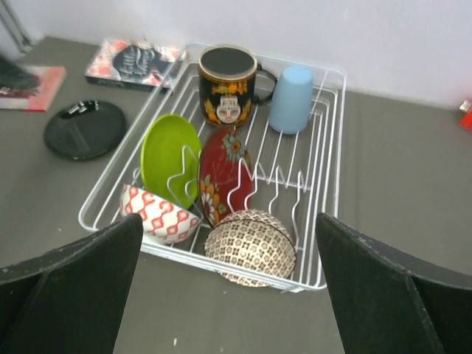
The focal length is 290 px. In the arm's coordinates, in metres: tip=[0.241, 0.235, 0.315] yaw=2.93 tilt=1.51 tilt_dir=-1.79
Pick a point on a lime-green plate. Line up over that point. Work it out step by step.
Lime-green plate: pixel (170, 156)
Going straight down, the gripper lands at: (225, 326)
Error right in the picture ≈ -0.086 m
Error up in the picture ≈ 0.213 m
Picture right, in the arm's axes = (cos(yaw), sin(yaw)) = (cos(2.93), sin(2.93)) = (-0.978, 0.210)
Picture up, in the arm's axes = (-sin(yaw), cos(yaw)) = (-0.210, -0.978)
Move = error right · picture right + error up · picture up = -0.086 · (-0.978, 0.210) + 0.213 · (-0.210, -0.978) = (0.039, -0.226) m
Goal = tip + move = (0.241, 0.235) + (0.039, -0.226) = (0.280, 0.009) m
Distance to move = √(0.039² + (-0.226)²) = 0.229 m
Lined up to begin with (within 0.02 m)? 0.229 ≥ 0.02, so no
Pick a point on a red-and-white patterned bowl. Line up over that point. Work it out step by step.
Red-and-white patterned bowl: pixel (158, 216)
Going straight down, the gripper lands at: (225, 326)
Error right in the picture ≈ -0.081 m
Error up in the picture ≈ 0.098 m
Picture right, in the arm's axes = (cos(yaw), sin(yaw)) = (cos(2.93), sin(2.93)) = (-0.978, 0.210)
Picture up, in the arm's axes = (-sin(yaw), cos(yaw)) = (-0.210, -0.978)
Move = error right · picture right + error up · picture up = -0.081 · (-0.978, 0.210) + 0.098 · (-0.210, -0.978) = (0.059, -0.113) m
Goal = tip + move = (0.241, 0.235) + (0.059, -0.113) = (0.300, 0.122) m
Distance to move = √(0.059² + (-0.113)²) = 0.127 m
Lined up to begin with (within 0.02 m)? 0.127 ≥ 0.02, so no
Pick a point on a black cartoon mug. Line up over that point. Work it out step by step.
Black cartoon mug: pixel (226, 85)
Going straight down, the gripper lands at: (225, 326)
Error right in the picture ≈ -0.004 m
Error up in the picture ≈ 0.337 m
Picture right, in the arm's axes = (cos(yaw), sin(yaw)) = (cos(2.93), sin(2.93)) = (-0.978, 0.210)
Picture up, in the arm's axes = (-sin(yaw), cos(yaw)) = (-0.210, -0.978)
Move = error right · picture right + error up · picture up = -0.004 · (-0.978, 0.210) + 0.337 · (-0.210, -0.978) = (-0.067, -0.330) m
Goal = tip + move = (0.241, 0.235) + (-0.067, -0.330) = (0.174, -0.095) m
Distance to move = √((-0.067)² + (-0.330)²) = 0.337 m
Lined up to begin with (within 0.02 m)? 0.337 ≥ 0.02, so no
